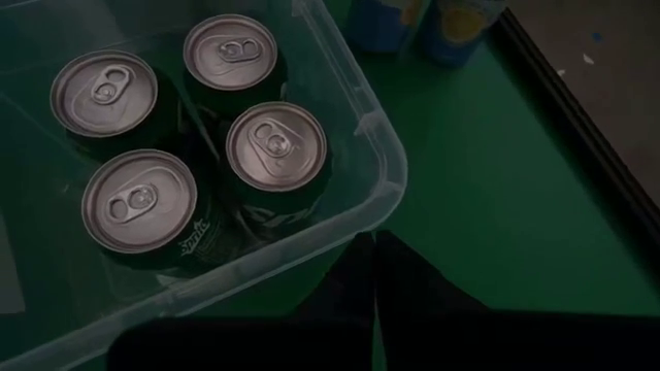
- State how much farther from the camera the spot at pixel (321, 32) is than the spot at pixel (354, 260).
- 10.1 cm
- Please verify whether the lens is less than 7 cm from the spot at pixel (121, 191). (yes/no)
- No
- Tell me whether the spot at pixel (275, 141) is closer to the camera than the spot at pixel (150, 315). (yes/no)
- No
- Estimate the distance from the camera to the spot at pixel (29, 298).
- 24.5 cm
